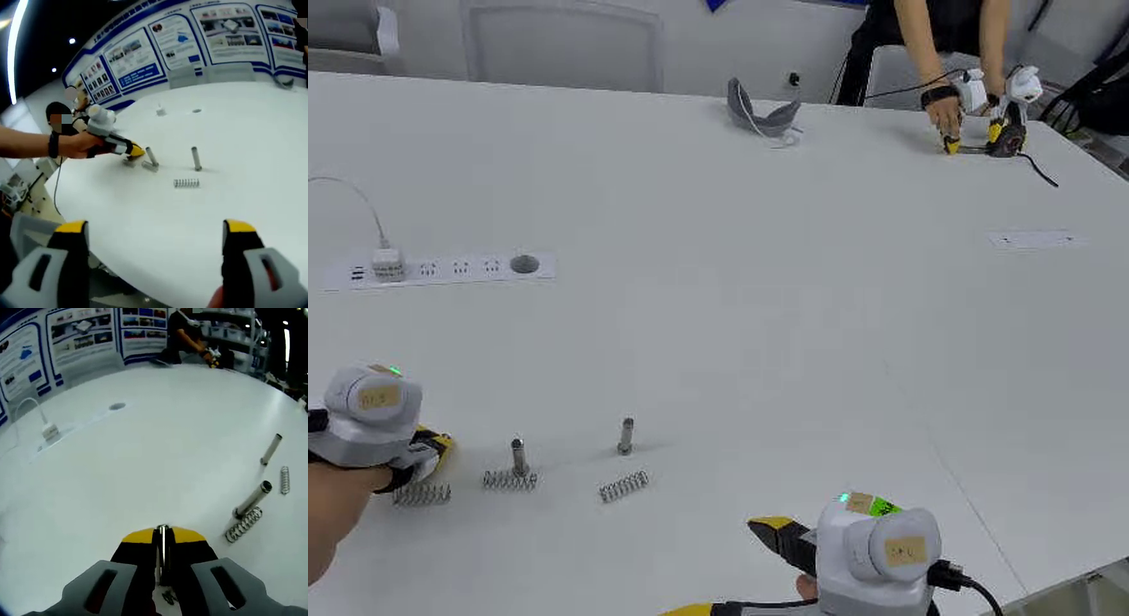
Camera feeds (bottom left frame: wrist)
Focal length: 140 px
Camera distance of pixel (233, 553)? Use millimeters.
96 mm
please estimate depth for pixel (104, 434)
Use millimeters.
235 mm
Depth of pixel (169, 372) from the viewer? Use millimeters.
634 mm
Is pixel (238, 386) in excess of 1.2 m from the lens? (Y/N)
N
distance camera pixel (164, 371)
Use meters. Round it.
0.64 m
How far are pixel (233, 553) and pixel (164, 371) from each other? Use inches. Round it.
32 in
